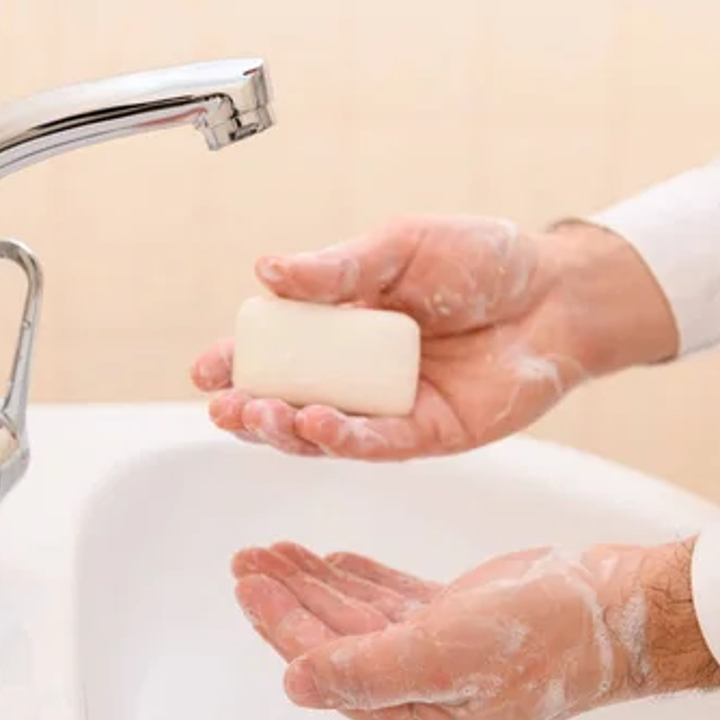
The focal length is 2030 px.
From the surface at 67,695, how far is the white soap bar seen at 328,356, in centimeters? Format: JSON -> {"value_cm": 19}
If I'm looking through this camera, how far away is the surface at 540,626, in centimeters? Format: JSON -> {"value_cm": 74}
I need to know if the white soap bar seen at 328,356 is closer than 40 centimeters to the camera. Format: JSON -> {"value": false}
